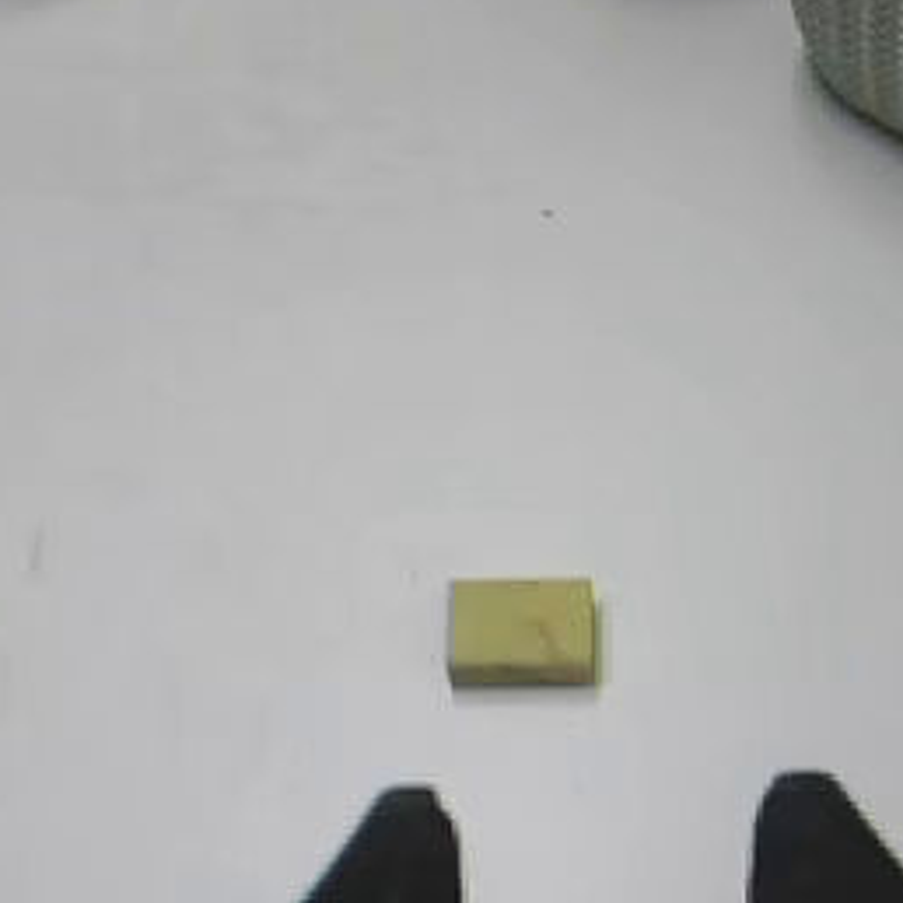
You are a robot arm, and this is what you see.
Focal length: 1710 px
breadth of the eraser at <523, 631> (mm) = 32
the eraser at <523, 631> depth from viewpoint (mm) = 354
